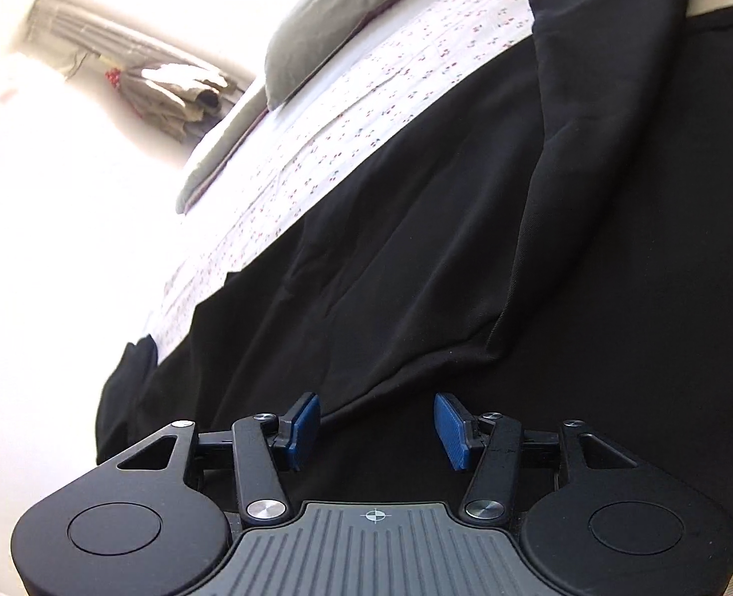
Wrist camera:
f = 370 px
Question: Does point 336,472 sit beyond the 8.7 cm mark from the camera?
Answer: Yes.

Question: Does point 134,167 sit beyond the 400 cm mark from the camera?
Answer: No.

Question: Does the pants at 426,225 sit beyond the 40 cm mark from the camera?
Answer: No.

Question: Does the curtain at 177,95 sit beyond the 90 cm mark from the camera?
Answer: Yes.

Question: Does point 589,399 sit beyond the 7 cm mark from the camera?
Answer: Yes.

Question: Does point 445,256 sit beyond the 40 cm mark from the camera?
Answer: No.

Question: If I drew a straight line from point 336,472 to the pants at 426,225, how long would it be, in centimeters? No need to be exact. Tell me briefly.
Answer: Looks like 13 cm.

